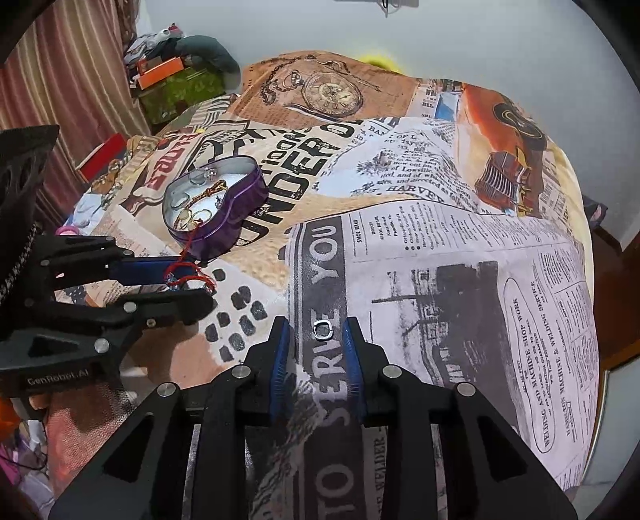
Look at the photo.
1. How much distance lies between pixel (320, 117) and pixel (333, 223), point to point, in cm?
36.7 centimetres
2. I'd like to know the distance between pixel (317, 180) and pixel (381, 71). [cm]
54.1 centimetres
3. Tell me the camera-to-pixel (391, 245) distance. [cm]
14.2 centimetres
